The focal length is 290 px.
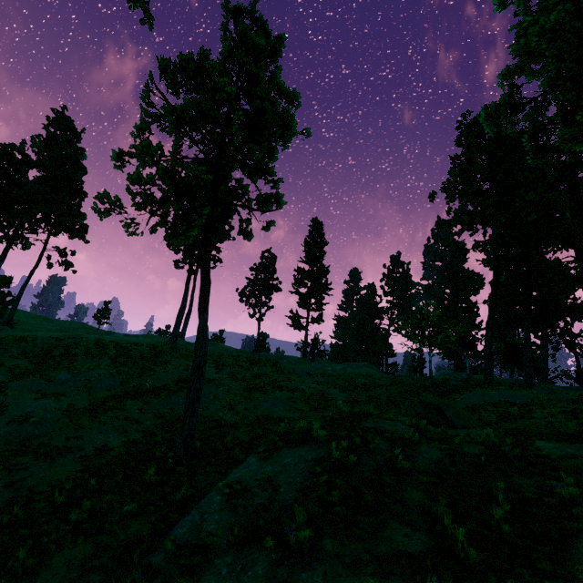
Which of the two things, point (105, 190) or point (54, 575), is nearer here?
point (54, 575)

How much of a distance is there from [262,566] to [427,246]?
82.8 meters

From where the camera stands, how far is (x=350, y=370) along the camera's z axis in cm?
3941

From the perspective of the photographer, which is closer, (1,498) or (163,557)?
(163,557)

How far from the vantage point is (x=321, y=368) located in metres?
41.3

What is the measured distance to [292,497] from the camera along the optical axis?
21.6ft

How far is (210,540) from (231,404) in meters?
14.0

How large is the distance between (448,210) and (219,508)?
4593cm

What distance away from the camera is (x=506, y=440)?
8406 millimetres

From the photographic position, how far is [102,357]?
2675cm

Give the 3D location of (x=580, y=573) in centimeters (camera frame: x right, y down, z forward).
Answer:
(450, 439, 454)

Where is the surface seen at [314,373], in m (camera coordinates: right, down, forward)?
(3.00, 10.52, 37.62)

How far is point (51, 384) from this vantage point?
1905 cm

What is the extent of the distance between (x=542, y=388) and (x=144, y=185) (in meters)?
30.9

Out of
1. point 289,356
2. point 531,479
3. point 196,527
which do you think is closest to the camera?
point 196,527

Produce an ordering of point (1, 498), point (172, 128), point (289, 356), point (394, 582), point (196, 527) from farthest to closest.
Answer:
point (289, 356), point (172, 128), point (1, 498), point (196, 527), point (394, 582)

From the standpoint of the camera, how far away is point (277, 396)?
69.7ft

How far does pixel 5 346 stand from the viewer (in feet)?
82.9

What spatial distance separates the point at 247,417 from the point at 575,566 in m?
14.9

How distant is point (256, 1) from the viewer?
15.6 metres

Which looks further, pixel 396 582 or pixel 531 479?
pixel 531 479

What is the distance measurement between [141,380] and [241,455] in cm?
1477

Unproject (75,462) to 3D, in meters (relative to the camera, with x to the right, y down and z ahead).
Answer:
(-8.40, 6.63, 11.32)
